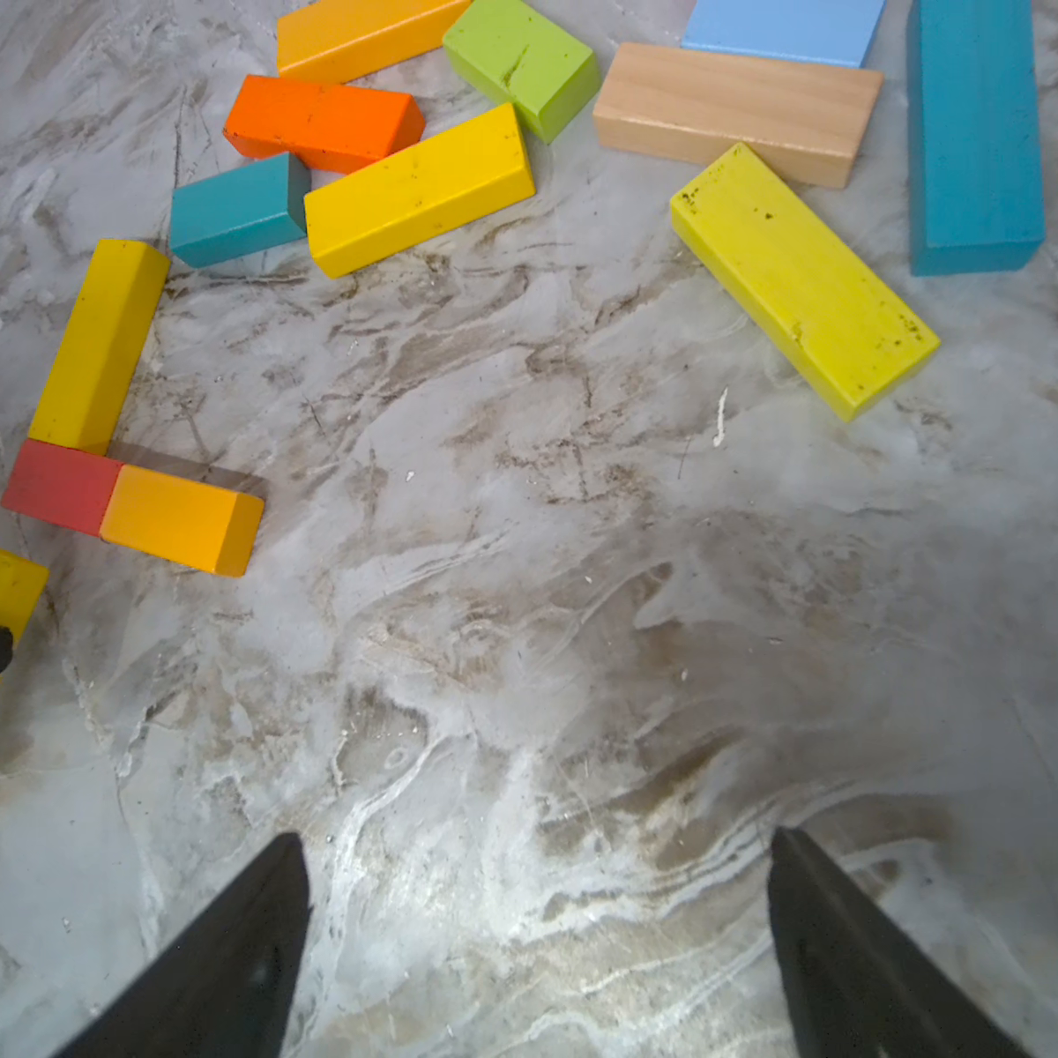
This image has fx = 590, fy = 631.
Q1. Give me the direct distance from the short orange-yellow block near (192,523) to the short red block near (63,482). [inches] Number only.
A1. 3

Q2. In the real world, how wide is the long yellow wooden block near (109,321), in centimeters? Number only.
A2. 3

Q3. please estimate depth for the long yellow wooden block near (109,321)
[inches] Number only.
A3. 10

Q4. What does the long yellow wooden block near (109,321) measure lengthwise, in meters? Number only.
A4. 0.09

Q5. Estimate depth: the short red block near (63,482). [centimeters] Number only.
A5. 24

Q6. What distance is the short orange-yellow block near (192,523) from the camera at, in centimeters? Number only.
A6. 22

